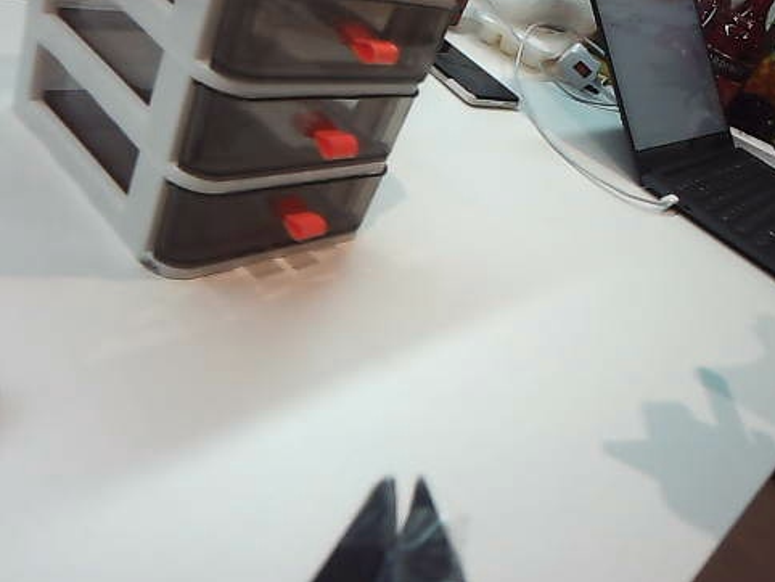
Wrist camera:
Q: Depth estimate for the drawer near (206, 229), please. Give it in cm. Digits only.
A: 33.7
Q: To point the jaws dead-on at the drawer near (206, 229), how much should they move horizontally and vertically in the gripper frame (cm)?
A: left 11.7; down 8.8
